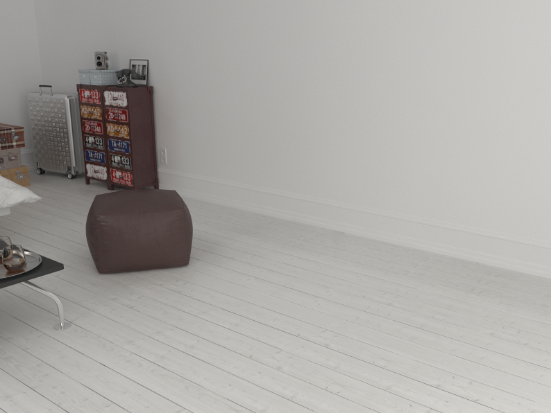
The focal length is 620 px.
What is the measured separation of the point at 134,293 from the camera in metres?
3.31

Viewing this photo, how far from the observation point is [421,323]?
9.65 ft

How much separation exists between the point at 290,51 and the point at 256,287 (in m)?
1.86

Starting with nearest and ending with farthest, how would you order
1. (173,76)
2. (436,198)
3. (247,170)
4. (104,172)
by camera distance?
1. (436,198)
2. (247,170)
3. (173,76)
4. (104,172)

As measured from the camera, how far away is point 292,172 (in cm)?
460

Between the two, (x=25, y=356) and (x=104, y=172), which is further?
(x=104, y=172)

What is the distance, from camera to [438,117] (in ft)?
12.3

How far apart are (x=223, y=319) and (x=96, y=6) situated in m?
3.86

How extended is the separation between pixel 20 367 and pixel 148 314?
674 millimetres

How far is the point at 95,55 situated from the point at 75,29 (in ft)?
2.17

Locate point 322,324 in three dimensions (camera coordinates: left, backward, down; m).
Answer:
(-0.22, -2.93, 0.57)

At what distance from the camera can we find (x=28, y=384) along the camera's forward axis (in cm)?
243

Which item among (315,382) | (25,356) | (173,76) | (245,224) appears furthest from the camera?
(173,76)

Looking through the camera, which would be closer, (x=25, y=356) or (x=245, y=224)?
(x=25, y=356)

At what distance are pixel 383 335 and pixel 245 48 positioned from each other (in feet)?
8.70

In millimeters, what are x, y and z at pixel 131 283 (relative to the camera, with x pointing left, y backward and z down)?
(807, -3450, 435)

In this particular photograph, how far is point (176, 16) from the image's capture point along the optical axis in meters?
5.05

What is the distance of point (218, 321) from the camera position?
9.77 ft

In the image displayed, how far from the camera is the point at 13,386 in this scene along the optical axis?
7.93 ft

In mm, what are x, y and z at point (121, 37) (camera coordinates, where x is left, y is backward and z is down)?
(1378, -5565, -1514)

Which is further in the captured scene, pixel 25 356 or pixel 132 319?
pixel 132 319

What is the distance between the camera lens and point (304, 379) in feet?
8.04

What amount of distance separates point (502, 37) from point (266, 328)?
2.06 metres
